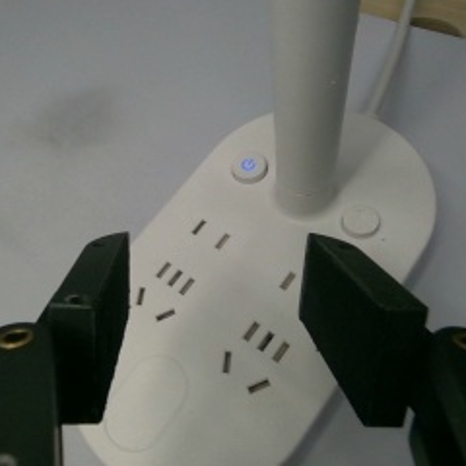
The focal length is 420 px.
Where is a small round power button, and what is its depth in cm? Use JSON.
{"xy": [251, 167], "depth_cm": 18.6}
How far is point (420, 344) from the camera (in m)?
0.070
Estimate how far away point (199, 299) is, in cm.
16.5
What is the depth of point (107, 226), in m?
0.229
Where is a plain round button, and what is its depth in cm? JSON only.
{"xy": [362, 222], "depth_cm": 16.3}
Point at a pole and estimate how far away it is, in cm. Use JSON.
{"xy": [309, 96], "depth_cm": 11.8}
